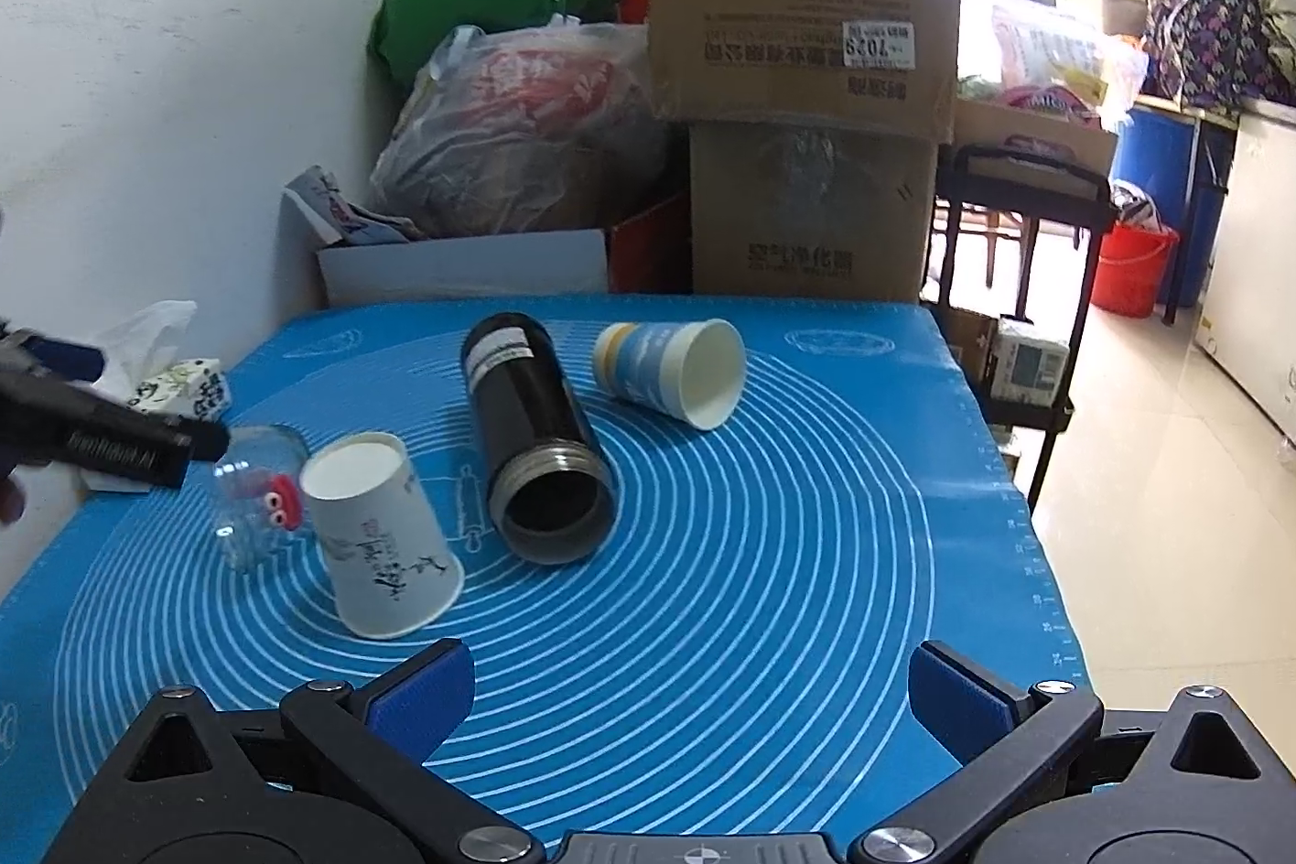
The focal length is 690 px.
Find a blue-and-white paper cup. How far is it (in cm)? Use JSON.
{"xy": [672, 372], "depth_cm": 40.6}
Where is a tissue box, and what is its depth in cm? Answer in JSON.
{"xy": [179, 389], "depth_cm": 41.9}
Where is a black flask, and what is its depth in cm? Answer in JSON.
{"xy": [535, 446], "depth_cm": 31.0}
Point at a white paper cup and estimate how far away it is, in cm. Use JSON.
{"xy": [380, 545], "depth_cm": 27.2}
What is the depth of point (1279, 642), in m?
0.816
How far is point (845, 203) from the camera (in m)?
0.618
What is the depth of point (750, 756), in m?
0.246
